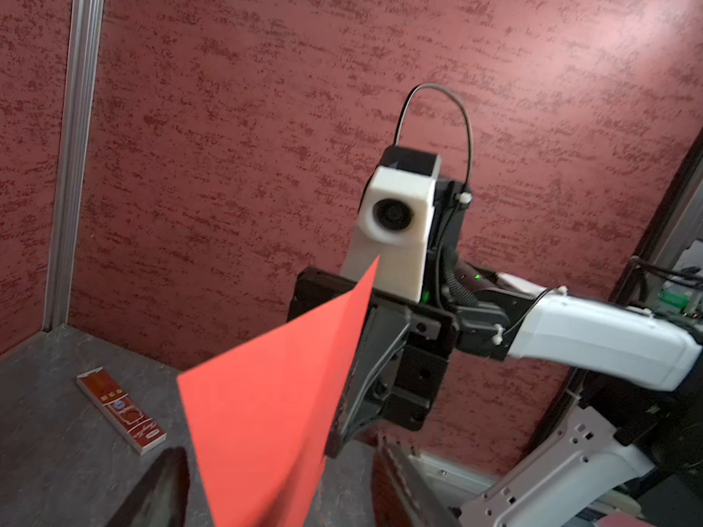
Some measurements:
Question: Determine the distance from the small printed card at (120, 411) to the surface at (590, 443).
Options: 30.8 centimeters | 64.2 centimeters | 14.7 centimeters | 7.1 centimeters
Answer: 64.2 centimeters

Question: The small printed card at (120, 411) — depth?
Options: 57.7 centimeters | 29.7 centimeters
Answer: 57.7 centimeters

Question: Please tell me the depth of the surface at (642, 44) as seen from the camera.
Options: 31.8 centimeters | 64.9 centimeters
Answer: 64.9 centimeters

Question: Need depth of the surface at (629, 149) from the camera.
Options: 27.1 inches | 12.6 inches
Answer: 27.1 inches

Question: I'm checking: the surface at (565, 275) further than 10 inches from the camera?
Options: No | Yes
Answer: Yes

